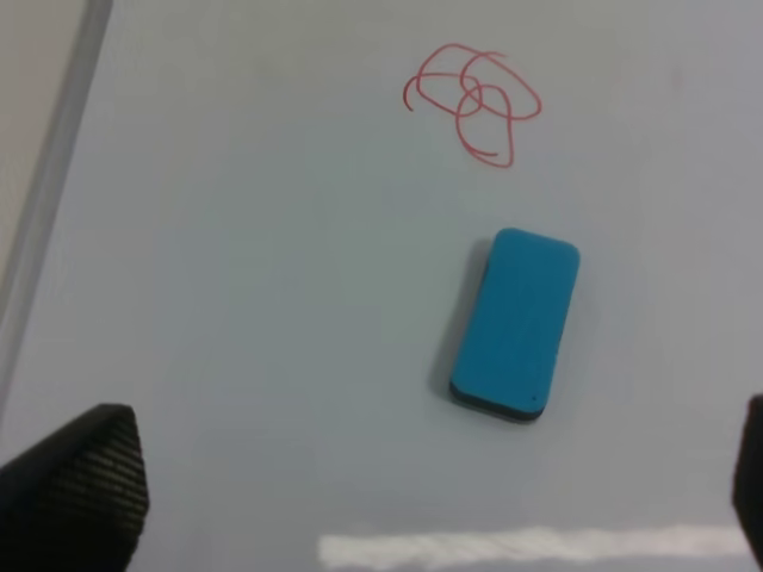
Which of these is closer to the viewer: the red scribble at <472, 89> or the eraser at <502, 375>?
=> the eraser
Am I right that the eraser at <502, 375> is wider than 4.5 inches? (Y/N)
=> N
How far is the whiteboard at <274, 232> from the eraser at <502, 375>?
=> approximately 15.9 centimeters
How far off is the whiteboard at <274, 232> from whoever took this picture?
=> approximately 43.5 centimeters
